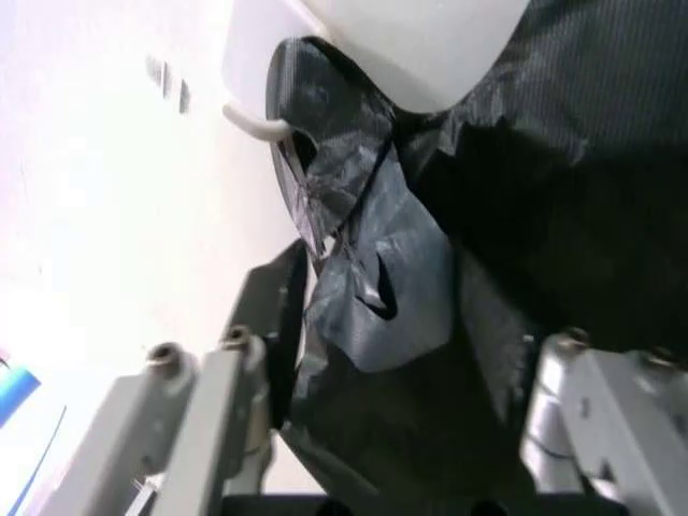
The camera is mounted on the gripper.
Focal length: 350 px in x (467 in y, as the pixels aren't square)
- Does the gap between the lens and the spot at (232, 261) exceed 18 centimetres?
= yes
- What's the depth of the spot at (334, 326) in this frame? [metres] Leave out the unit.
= 0.140
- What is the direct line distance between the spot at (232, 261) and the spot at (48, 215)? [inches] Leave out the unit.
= 9.5
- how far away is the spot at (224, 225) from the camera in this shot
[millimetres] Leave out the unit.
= 242
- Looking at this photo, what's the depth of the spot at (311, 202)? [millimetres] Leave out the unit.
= 134
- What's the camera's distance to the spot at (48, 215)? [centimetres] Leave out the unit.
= 35.4
